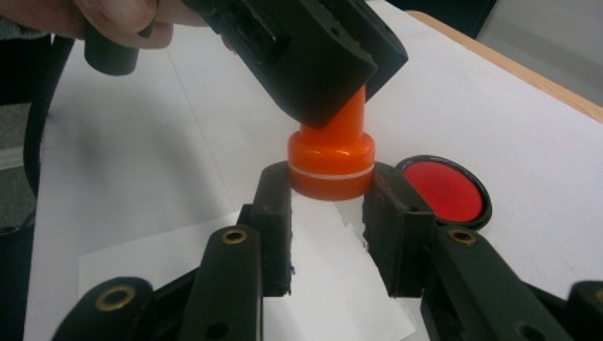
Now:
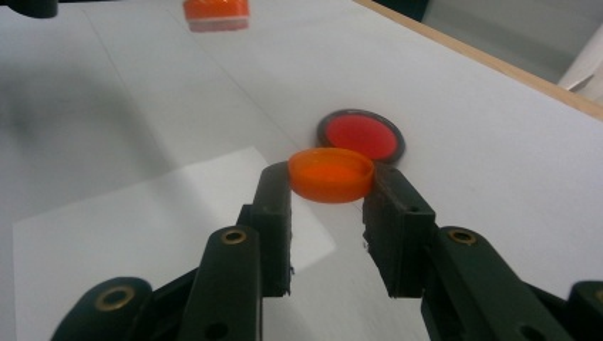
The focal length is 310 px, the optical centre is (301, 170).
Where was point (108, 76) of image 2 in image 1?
[171, 92]
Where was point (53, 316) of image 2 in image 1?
out of view
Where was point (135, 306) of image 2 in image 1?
on the gripper
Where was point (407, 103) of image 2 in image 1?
[486, 148]
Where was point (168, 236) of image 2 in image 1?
hidden
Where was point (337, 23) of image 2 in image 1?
[404, 46]
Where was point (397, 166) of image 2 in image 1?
[480, 229]
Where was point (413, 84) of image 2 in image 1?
[491, 125]
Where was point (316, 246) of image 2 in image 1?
[391, 325]
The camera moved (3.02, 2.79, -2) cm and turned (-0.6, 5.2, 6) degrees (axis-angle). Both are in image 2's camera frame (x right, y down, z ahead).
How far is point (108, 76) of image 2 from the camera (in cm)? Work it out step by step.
In image 1: (171, 92)
Lens distortion: small
Corrected for the turn = (171, 92) rotated by (0.6, -5.2, -6) degrees = (128, 101)
Parallax in y = 101 - 76 = 25 px
Pixels from centre = 101 - 170 = -69 px
Depth = (focal length · move down - pixels from centre · move ahead) / parallax = (310 · 2.79 - (-69) · (-2)) / 25 = (864.9 - 138) / 25 = 726.9 / 25 = 29.1 cm
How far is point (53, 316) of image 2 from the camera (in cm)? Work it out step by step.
In image 1: out of view, so can't triangulate
Estimated depth ≈ 14.0 cm
